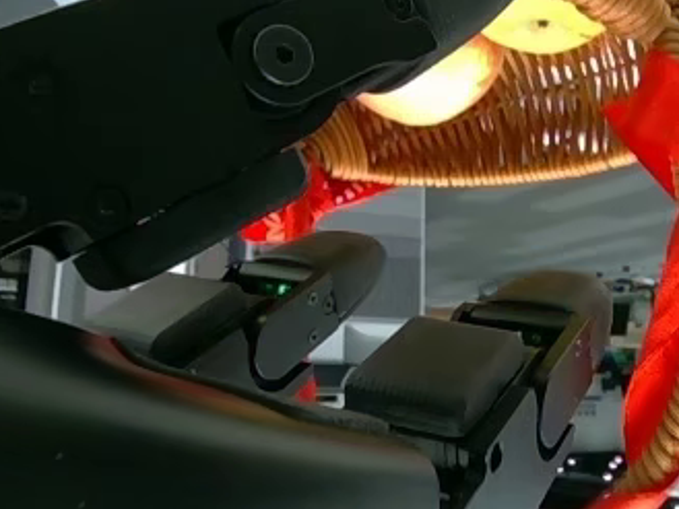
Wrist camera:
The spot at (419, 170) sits 29.4 cm from the camera.
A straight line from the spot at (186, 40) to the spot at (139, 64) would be 0.5 cm long.
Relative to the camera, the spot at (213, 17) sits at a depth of 8.3 cm.
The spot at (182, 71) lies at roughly 8.1 cm from the camera.
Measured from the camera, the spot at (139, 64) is 7.9 cm away.
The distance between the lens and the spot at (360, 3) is 9.0 cm.
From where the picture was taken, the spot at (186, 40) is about 8.1 cm away.
